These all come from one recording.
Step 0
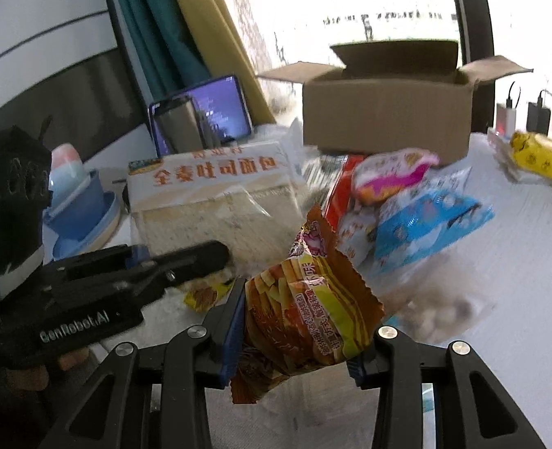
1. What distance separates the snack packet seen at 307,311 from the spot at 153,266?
Going straight from the snack packet seen at 307,311 to the spot at 153,266 covers 7.7 cm.
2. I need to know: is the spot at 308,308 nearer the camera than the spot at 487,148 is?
Yes.
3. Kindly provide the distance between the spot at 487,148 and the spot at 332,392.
Taking depth into account, the spot at 487,148 and the spot at 332,392 are 46.6 cm apart.
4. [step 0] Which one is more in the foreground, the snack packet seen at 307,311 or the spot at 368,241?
In the depth comparison of the snack packet seen at 307,311 and the spot at 368,241, the closer one is the snack packet seen at 307,311.
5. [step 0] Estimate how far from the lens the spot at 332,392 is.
The distance from the camera to the spot at 332,392 comes out to 14.9 cm.
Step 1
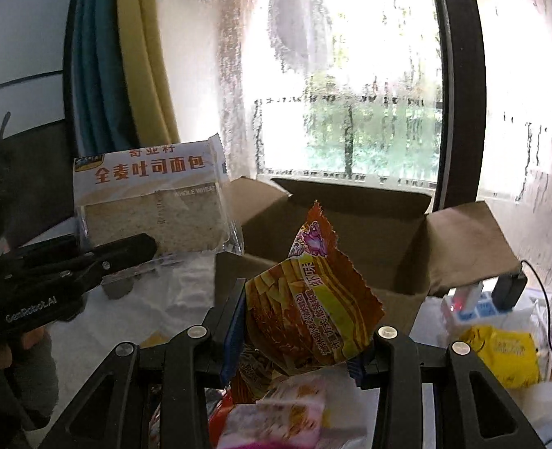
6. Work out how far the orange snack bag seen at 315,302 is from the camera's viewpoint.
The orange snack bag seen at 315,302 lies at roughly 8.7 cm from the camera.
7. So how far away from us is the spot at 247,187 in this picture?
The distance from the camera to the spot at 247,187 comes out to 50.9 cm.
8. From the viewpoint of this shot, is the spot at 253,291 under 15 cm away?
Yes.
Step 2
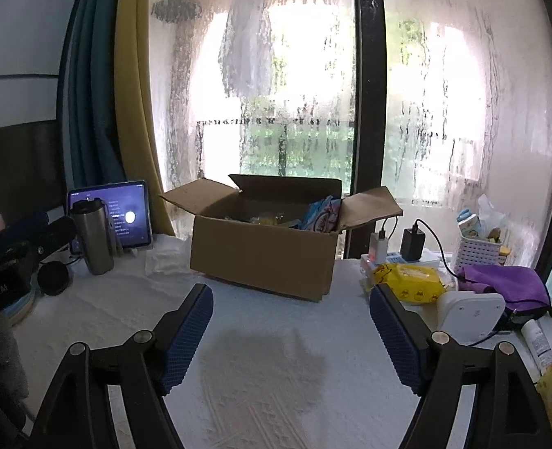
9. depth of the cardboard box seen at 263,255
Along the camera's viewing axis, the cardboard box seen at 263,255 is 43.6 cm out.
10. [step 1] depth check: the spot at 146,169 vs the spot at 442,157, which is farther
Measured from the camera, the farther of the spot at 146,169 and the spot at 442,157 is the spot at 442,157.
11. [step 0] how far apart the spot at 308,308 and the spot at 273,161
A straight line from the spot at 308,308 to the spot at 273,161 would be 11.8 cm long.
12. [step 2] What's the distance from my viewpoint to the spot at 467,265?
As far as I can tell, the spot at 467,265 is 38.8 cm from the camera.
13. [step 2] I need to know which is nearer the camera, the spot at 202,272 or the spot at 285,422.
Of the spot at 202,272 and the spot at 285,422, the shallower in depth is the spot at 285,422.
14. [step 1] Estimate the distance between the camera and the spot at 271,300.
In camera coordinates, the spot at 271,300 has a depth of 9.6 cm.
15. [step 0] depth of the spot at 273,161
The camera is separated from the spot at 273,161 by 17.7 cm.
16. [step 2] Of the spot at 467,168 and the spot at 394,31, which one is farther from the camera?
Checking the spot at 394,31 against the spot at 467,168, the farther from the camera turns out to be the spot at 467,168.
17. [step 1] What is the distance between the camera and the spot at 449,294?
Measured from the camera, the spot at 449,294 is 37.2 cm away.
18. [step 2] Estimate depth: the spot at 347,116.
From where the picture was taken, the spot at 347,116 is about 59.6 cm away.
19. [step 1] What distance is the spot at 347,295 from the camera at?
As far as I can tell, the spot at 347,295 is 8.3 cm from the camera.
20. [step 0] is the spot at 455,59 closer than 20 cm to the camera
No.
